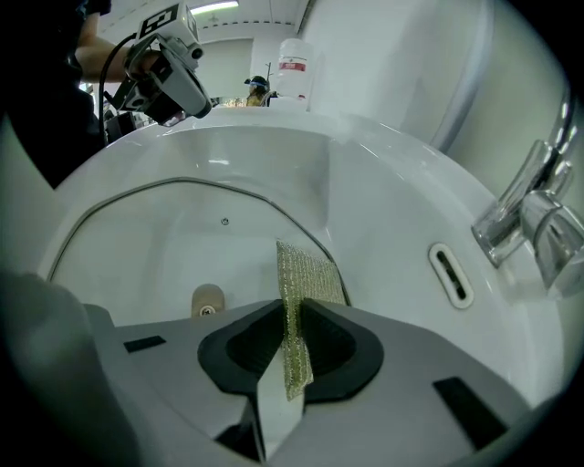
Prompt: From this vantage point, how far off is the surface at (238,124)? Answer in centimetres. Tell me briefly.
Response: Close to 21.4 centimeters.

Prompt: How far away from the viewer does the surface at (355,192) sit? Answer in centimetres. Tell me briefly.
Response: It's roughly 17.9 centimeters from the lens.

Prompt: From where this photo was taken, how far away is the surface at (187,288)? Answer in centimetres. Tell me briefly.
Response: I'd say 13.1 centimeters.

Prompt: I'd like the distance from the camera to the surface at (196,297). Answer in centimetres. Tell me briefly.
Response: It's about 12.6 centimeters away.

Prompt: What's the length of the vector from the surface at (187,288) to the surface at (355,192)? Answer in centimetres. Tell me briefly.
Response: Straight line: 24.7 centimeters.

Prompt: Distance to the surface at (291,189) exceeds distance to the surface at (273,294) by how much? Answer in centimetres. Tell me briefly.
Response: The surface at (291,189) is farther by 11.7 centimeters.

